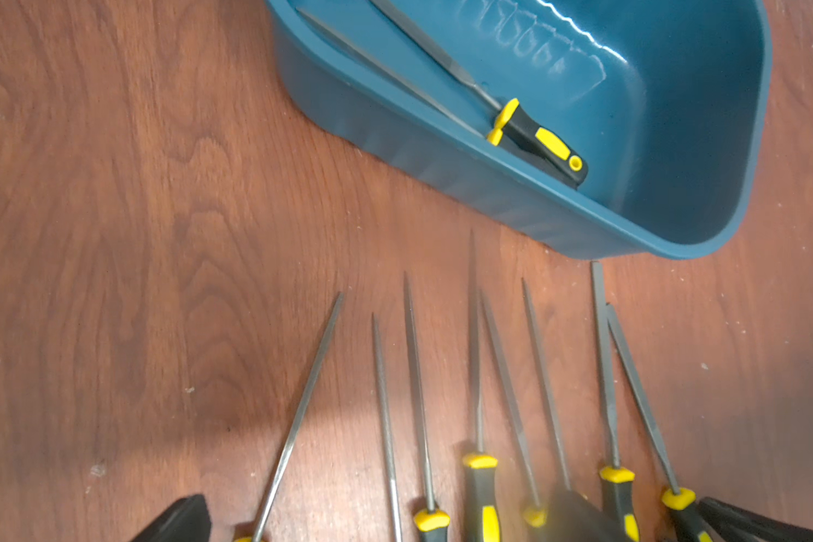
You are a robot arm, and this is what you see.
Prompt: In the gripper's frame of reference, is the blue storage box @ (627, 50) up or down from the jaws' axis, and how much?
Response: Up by 4.4 in.

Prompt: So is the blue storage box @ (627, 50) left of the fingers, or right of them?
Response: Right.

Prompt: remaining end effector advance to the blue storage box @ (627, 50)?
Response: 8.5 in.

